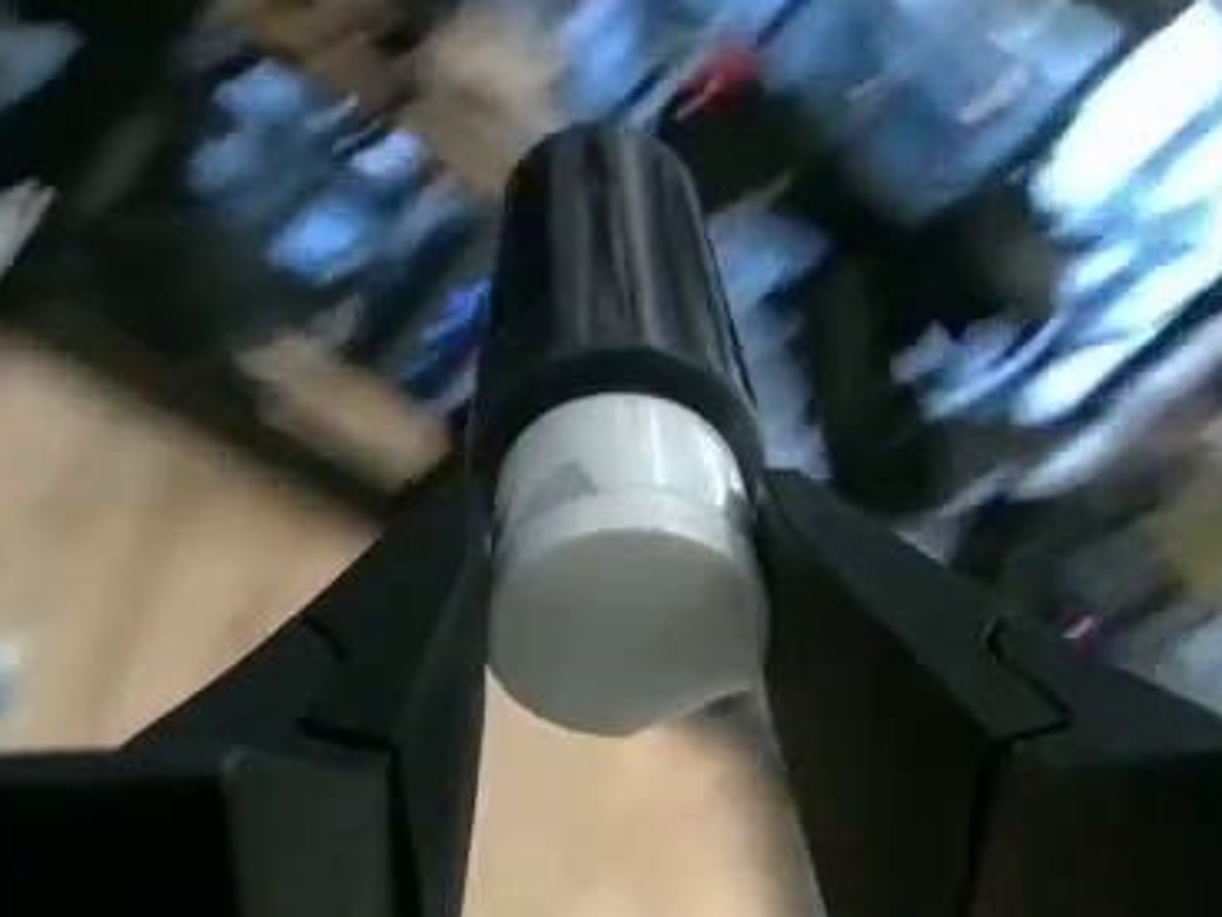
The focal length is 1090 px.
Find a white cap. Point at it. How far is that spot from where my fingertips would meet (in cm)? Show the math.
Where the fingertips would meet: at (645, 534), depth ≈ 10.9 cm
White cap: at (629, 593), depth ≈ 9.6 cm
Ahead = object depth − fingertip depth = 9.6 − 10.9 = -1.3 cm
Right of the fingertips ≈ -0.3 cm
Down from the fingertips ≈ 0.3 cm
Distance = √(ahead² + right² + down²) = √((-1.3)² + (-0.3)² + 0.3²) = 1.4 cm
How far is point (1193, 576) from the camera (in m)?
3.29
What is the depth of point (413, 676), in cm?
6.7
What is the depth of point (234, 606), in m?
0.68
